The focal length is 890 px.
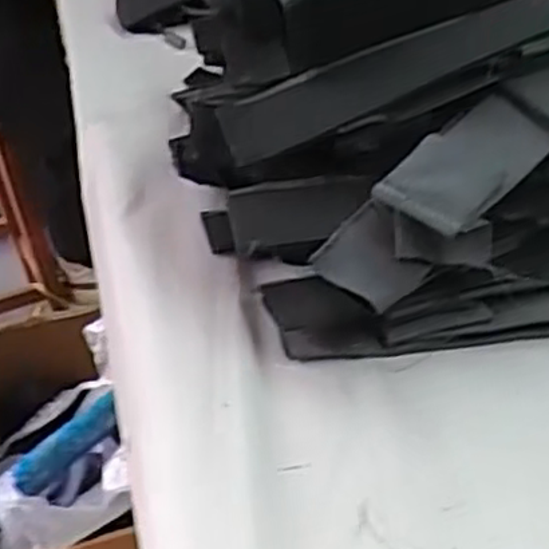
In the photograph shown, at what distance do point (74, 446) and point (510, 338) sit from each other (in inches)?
25.91

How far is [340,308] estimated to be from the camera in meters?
0.438

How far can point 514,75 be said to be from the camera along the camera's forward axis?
463 millimetres

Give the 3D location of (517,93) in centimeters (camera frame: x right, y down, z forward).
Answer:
(12.8, -9.5, 46.9)

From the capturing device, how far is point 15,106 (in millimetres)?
1136

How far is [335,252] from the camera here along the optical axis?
1.393ft

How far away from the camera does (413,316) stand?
1.450 feet

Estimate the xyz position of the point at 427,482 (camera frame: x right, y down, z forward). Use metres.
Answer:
(0.064, 0.088, 0.375)

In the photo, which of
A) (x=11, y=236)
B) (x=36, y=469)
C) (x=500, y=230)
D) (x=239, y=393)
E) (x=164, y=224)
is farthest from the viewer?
(x=11, y=236)

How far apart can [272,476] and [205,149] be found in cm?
18.3

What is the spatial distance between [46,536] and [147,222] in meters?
0.482

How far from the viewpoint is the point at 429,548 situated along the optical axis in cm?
35.0

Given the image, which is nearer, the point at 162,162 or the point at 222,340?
the point at 222,340

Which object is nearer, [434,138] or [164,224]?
[434,138]

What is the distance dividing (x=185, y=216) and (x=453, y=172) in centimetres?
17.2

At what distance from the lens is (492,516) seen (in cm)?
36.2

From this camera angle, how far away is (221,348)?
0.438 meters

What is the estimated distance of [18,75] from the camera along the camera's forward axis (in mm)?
1116

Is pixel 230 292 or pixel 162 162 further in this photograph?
pixel 162 162

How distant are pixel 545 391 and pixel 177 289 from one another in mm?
195

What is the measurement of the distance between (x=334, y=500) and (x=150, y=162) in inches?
11.52

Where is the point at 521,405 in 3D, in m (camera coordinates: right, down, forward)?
(0.114, 0.060, 0.411)

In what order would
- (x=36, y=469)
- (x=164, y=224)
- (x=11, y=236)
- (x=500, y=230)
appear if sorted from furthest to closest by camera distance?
(x=11, y=236), (x=36, y=469), (x=164, y=224), (x=500, y=230)
